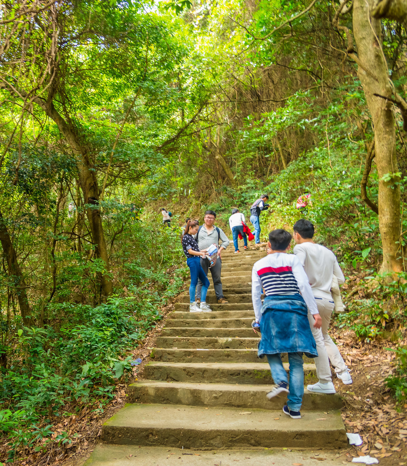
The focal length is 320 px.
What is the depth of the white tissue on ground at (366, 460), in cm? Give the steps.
Edge pixels: (352, 458), (378, 461)
True size ≈ 20.7 cm
Size in pixels = √((378 − 352)² + (461 − 458)²) = 26 px
Depth = focal length × true size / size in pixels = 320 × 20.7 / 26 = 254.8 cm
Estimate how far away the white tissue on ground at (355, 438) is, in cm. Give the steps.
Edge pixels: (346, 433), (362, 443)
True size ≈ 16.5 cm
Size in pixels = √((362 − 346)² + (443 − 433)²) = 19 px
Depth = focal length × true size / size in pixels = 320 × 16.5 / 19 = 277.9 cm
